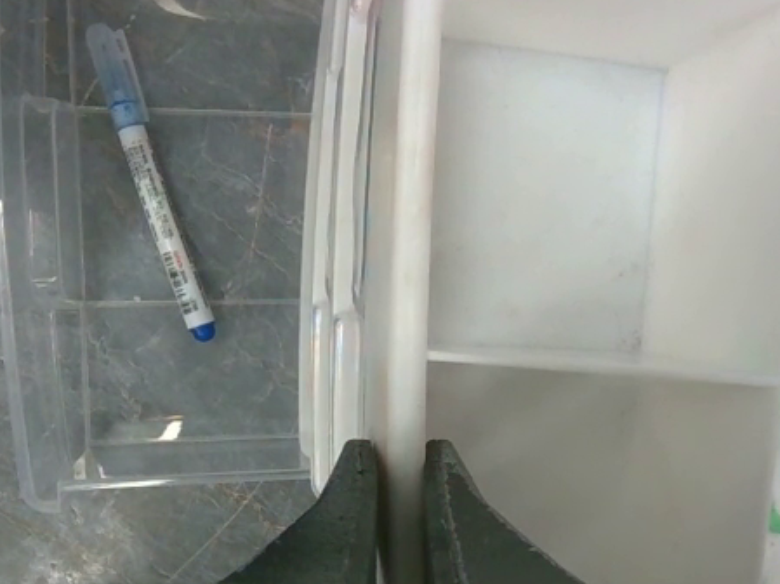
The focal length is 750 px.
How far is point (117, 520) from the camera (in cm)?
33.8
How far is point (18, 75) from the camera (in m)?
0.312
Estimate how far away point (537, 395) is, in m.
0.234
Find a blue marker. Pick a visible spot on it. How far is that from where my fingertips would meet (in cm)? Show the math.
Where the fingertips would meet: at (405, 454), depth: about 15.0 cm
Blue marker: at (106, 40), depth: about 31.9 cm
Ahead = object depth - fingertip depth = 31.9 - 15.0 = 16.9 cm
Right of the fingertips: about -12.9 cm
Down from the fingertips: about -15.7 cm
Straight-line distance = sqrt(ahead^2 + right^2 + down^2) = sqrt(16.9^2 + (-12.9)^2 + (-15.7)^2) = 26.4 cm
